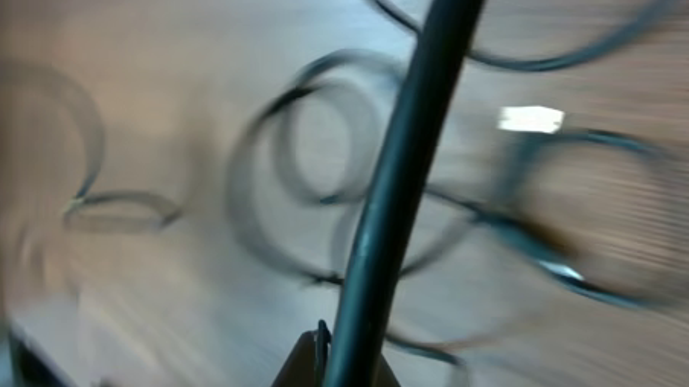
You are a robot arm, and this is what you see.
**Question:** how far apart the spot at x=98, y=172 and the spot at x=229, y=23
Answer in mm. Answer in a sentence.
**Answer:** The distance of the spot at x=98, y=172 from the spot at x=229, y=23 is about 294 mm.

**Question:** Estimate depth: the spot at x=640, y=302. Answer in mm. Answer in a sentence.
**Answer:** From the lens, the spot at x=640, y=302 is about 237 mm away.

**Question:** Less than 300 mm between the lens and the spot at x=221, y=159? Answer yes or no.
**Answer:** no

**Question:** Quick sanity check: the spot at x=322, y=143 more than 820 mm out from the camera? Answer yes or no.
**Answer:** no

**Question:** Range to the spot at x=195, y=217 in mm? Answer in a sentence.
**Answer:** From the lens, the spot at x=195, y=217 is about 464 mm away.

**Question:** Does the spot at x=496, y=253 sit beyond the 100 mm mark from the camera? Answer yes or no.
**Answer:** yes

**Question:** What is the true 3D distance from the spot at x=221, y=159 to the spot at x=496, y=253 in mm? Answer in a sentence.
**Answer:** The spot at x=221, y=159 and the spot at x=496, y=253 sit about 249 mm from each other.

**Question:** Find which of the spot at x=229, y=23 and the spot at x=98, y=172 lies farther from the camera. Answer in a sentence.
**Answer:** Between the spot at x=229, y=23 and the spot at x=98, y=172, the more distant from the lens is the spot at x=98, y=172.

